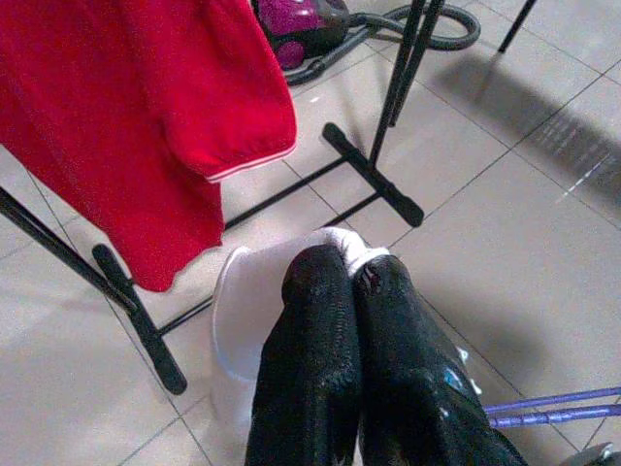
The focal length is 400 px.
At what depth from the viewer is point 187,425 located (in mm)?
731

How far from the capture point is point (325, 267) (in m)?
0.08

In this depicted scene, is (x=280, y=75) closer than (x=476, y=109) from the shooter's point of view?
Yes

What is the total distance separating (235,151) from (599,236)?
99.6 cm

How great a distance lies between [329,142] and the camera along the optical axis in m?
1.07

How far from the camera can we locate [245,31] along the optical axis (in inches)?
12.42

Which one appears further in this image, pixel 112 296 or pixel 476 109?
pixel 476 109

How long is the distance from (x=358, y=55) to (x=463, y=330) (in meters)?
0.92

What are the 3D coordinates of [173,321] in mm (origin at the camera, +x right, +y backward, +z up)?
(-293, -809, -188)

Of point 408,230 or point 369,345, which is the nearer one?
point 369,345

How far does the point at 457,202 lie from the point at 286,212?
443 mm

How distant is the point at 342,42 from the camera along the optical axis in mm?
1235

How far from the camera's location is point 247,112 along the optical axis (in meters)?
0.38

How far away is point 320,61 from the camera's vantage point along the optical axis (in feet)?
3.91

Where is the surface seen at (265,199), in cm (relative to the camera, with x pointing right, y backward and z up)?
(-12.3, -97.0, 7.6)

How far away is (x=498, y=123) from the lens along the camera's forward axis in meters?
1.19

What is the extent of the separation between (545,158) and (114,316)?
1.18 m

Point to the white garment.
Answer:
(243, 302)
